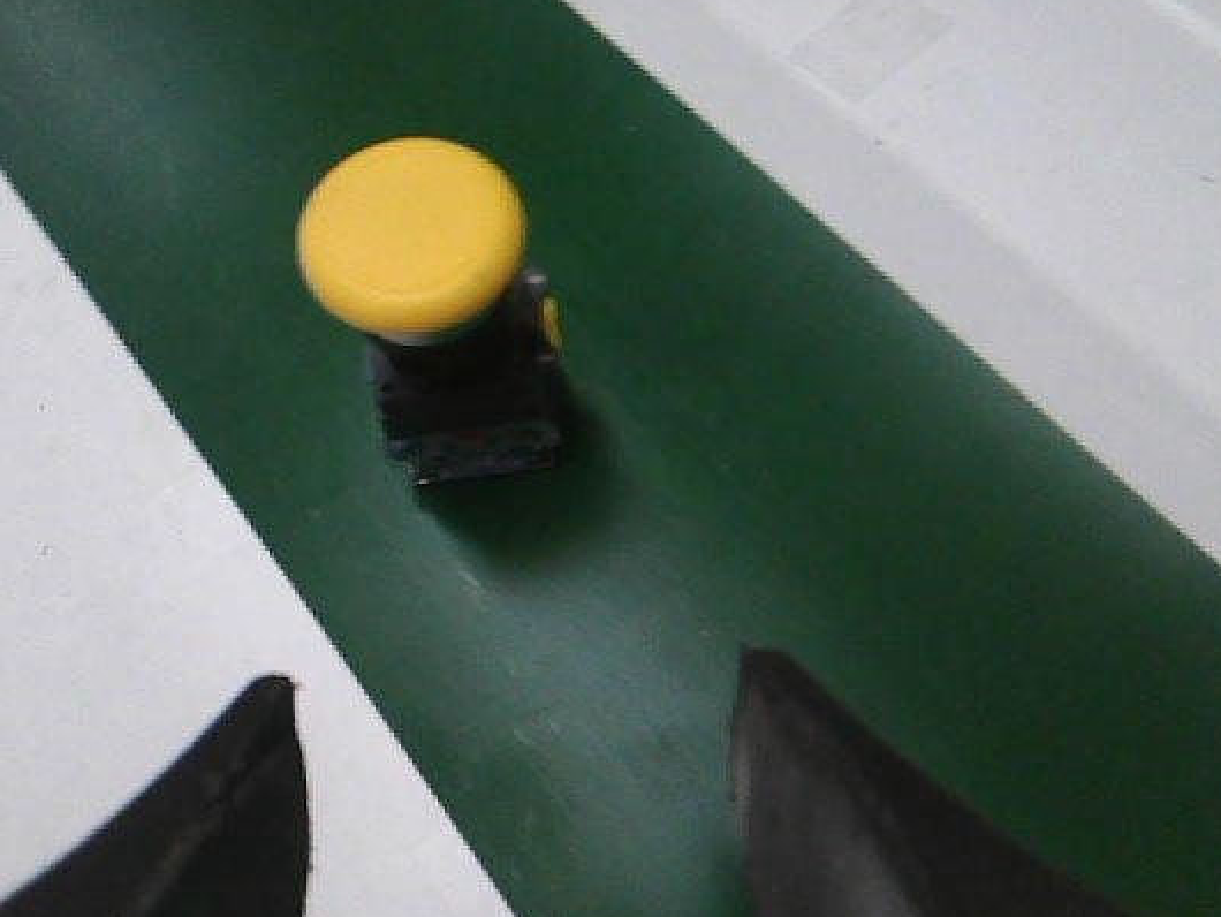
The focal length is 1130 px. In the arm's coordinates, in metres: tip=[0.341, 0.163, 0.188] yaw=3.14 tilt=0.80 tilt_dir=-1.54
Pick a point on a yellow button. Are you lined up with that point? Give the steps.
Yellow button: at (413, 226)
Spot straight below the gripper: (558, 856)
Error right in the picture: about -0.020 m
Error up in the picture: about 0.094 m
Picture right, in the arm's axes = (cos(yaw), sin(yaw)) = (cos(3.14), sin(3.14)) = (-1.000, 0.002)
Picture up, in the arm's axes = (-sin(yaw), cos(yaw)) = (-0.002, -1.000)
Move = error right * picture right + error up * picture up = -0.020 * (-1.000, 0.002) + 0.094 * (-0.002, -1.000) = (0.020, -0.094) m
Goal = tip + move = (0.341, 0.163) + (0.020, -0.094) = (0.361, 0.069) m
Distance to move = sqrt(0.020^2 + (-0.094)^2) = 0.096 m
Lined up (within 0.02 m)? 0.096 >= 0.02, so no
